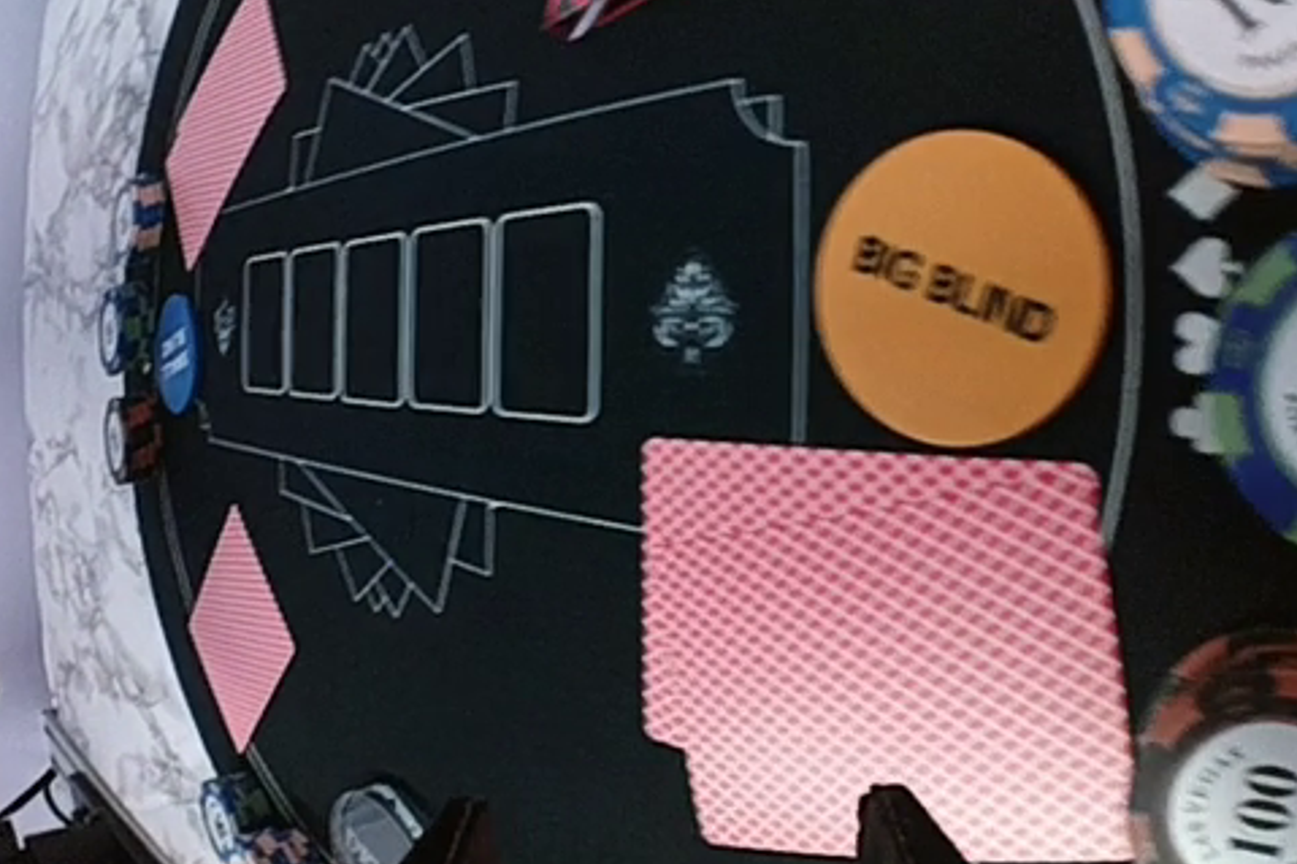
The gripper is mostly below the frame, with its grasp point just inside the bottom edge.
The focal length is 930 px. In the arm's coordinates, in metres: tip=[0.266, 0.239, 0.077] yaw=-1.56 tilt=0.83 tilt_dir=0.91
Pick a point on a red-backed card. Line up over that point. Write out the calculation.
Red-backed card: pixel (867, 618)
Going straight down, the gripper lands at: (933, 684)
Error right in the image ≈ -0.013 m
Error up in the image ≈ 0.010 m
Image right, in the arm's axes = (cos(yaw), sin(yaw)) = (cos(-1.56), sin(-1.56)) = (0.011, -1.000)
Image up, in the arm's axes = (-sin(yaw), cos(yaw)) = (1.000, 0.011)
Move = error right × image right + error up × image up = -0.013 × (0.011, -1.000) + 0.010 × (1.000, 0.011) = (0.010, 0.013) m
New position = tip + move = (0.266, 0.239) + (0.010, 0.013) = (0.276, 0.252) m
Distance to move = √(0.010² + 0.013²) = 0.016 m
Lined up to begin with (within 0.02 m)? 0.016 < 0.02, so yes
